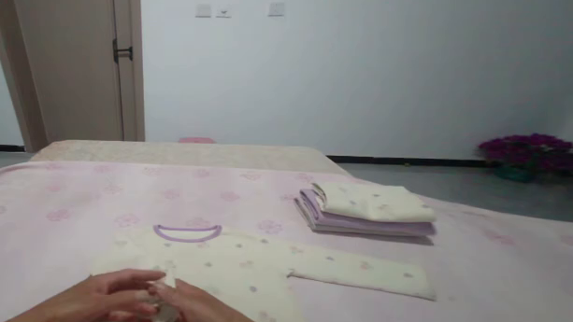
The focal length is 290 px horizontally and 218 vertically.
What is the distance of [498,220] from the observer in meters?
0.896

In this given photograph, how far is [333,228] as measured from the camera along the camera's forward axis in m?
0.641

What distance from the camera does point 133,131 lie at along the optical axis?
195.5 centimetres

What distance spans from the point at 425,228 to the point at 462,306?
0.595 ft

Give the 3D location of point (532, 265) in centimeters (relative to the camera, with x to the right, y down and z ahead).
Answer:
(39.7, 24.3, 70.1)

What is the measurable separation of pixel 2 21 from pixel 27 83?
46.7cm

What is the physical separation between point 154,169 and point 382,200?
1.847 feet

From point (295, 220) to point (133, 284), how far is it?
410mm

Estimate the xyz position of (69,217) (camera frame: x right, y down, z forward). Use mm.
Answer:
(-431, 158, 490)

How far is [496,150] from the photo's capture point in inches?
106.00

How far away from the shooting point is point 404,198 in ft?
2.329

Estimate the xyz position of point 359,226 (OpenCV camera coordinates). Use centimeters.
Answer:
(12.5, 16.5, 64.4)

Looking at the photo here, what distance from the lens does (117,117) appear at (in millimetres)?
1897

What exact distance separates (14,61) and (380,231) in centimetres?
217.4

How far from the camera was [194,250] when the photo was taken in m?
0.493

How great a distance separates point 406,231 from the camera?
2.203 ft

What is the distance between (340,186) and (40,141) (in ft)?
7.093

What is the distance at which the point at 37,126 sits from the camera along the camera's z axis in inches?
64.49
